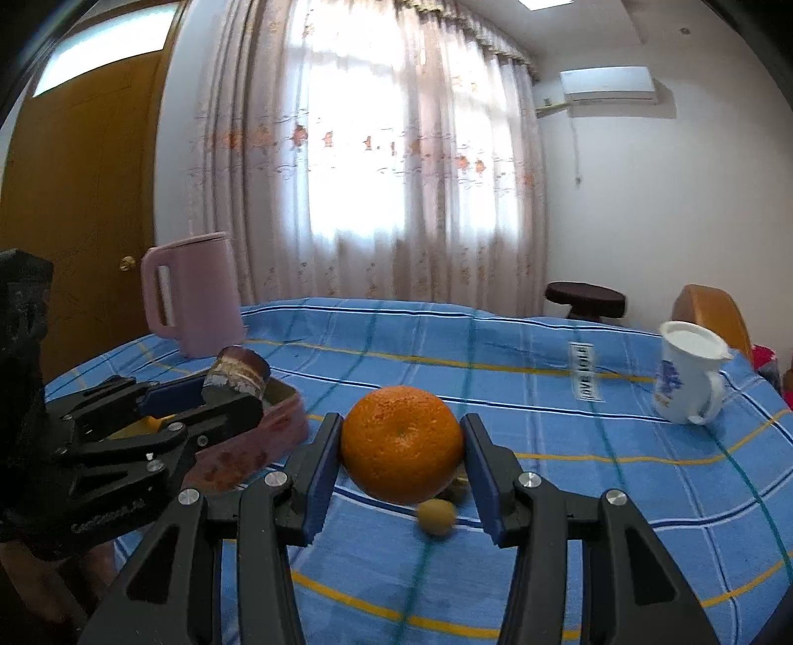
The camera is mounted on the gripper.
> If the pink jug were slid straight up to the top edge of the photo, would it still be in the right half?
no
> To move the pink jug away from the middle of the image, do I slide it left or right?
left
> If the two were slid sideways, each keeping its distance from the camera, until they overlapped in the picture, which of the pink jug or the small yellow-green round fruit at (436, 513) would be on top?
the small yellow-green round fruit
